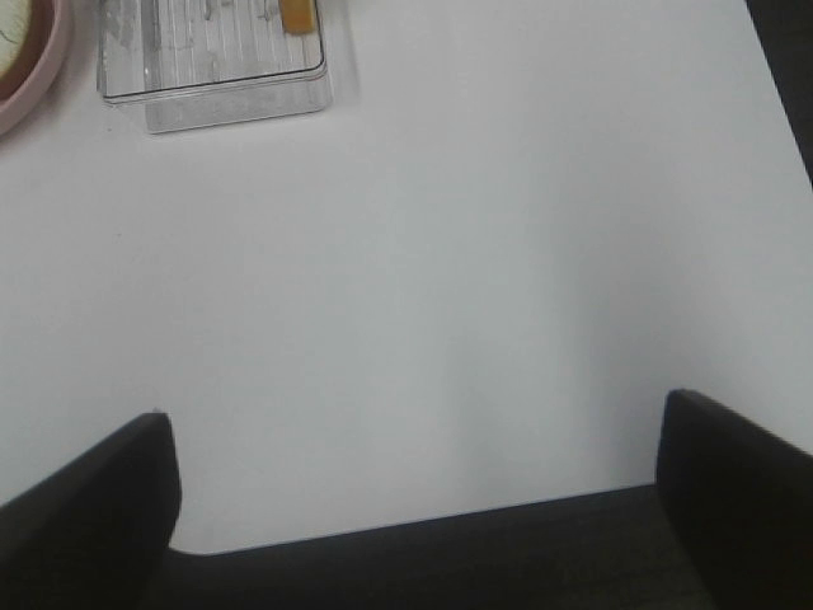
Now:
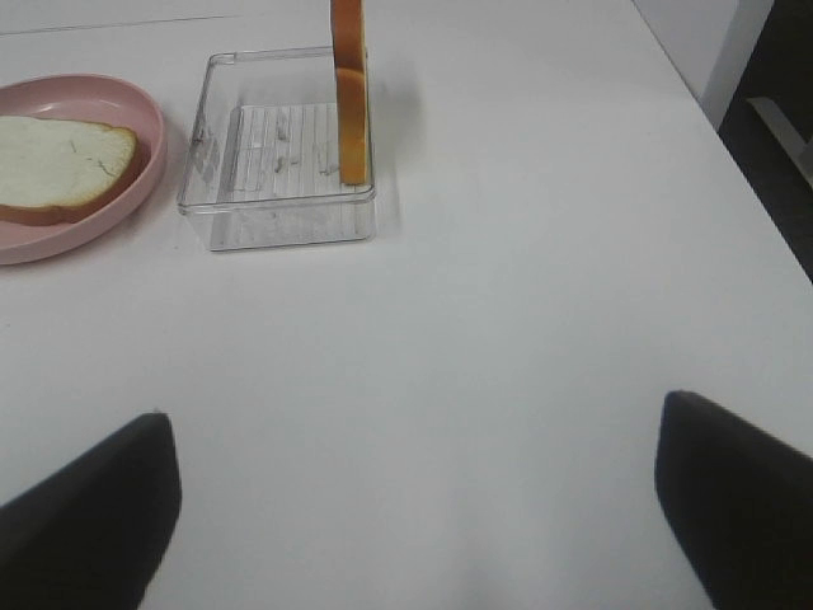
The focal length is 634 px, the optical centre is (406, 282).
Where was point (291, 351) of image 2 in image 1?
[256, 253]
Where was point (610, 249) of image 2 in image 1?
[589, 109]
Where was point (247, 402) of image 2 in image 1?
[219, 312]
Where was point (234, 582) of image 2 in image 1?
[235, 488]
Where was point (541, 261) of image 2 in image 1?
[515, 128]
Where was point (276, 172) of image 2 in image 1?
[206, 19]
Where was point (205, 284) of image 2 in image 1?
[150, 176]
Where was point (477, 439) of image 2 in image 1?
[449, 338]
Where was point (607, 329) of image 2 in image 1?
[581, 210]
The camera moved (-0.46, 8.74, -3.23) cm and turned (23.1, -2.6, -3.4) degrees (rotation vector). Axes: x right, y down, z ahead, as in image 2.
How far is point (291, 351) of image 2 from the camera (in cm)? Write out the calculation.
In image 1: (256, 253)
Lens distortion: small
Without the rotation = (256, 253) rotated by (-23.1, 2.6, 3.4) degrees = (272, 509)
Disparity in y = 509 - 351 = 158 px
Pixels from centre = 509 - 282 = 227 px
Depth = (focal length * move down - pixels from centre * move ahead) / disparity = (634 * 8.74 - 227 * (-3.23)) / 158 = (5541.16 - (-733.21)) / 158 = 6274.37 / 158 = 39.7 cm
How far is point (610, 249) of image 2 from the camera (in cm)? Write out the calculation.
In image 1: (589, 109)
Lens distortion: small
Without the rotation = (589, 109) rotated by (-23.1, 2.6, 3.4) degrees = (619, 381)
Disparity in y = 381 - 249 = 132 px
Pixels from centre = 381 - 282 = 99 px
Depth = (focal length * move down - pixels from centre * move ahead) / disparity = (634 * 8.74 - 99 * (-3.23)) / 132 = (5541.16 - (-319.77)) / 132 = 5860.93 / 132 = 44.4 cm
